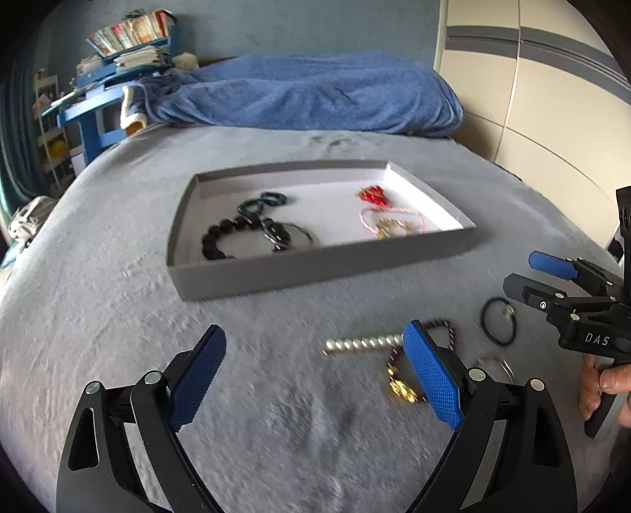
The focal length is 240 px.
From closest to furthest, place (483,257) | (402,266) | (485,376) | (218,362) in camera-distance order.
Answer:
(485,376) → (218,362) → (402,266) → (483,257)

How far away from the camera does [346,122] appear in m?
0.776

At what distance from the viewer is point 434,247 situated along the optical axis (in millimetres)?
212

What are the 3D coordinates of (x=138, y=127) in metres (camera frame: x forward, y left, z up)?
(0.615, 0.653, 0.491)

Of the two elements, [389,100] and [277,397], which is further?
[389,100]

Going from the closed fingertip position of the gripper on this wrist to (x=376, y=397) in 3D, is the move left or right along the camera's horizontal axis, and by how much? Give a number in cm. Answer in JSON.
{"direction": "right", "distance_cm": 3.7}

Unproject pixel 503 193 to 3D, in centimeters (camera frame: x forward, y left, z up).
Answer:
(44.8, -45.9, 16.6)

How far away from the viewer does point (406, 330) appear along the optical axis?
108mm

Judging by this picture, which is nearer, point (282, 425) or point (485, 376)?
point (485, 376)

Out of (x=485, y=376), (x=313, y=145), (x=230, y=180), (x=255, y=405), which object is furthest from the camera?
(x=313, y=145)

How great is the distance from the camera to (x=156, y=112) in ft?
2.008

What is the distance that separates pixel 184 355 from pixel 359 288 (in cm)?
14.4

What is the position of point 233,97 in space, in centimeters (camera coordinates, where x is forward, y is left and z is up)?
(70.2, 29.8, 59.4)

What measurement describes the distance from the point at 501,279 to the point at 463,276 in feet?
0.188

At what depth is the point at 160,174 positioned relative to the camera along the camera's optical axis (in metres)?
0.361

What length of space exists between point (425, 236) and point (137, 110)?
96.5 cm

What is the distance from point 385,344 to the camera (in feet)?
0.494

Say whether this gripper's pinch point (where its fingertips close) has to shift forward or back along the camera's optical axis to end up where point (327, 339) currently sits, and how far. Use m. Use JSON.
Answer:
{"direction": "forward", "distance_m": 0.025}

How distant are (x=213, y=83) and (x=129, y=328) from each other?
952 mm

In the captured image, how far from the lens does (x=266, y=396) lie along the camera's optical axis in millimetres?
122

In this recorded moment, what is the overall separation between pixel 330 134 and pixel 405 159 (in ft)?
0.907

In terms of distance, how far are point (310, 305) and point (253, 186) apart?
204mm

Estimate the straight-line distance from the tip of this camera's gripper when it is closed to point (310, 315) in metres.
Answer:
0.040

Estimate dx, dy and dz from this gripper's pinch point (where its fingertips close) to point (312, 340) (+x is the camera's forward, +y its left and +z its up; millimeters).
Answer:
(24, 2, -18)

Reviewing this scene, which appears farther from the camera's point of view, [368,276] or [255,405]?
[368,276]

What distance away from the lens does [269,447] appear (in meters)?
0.099

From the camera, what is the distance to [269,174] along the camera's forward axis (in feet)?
1.012
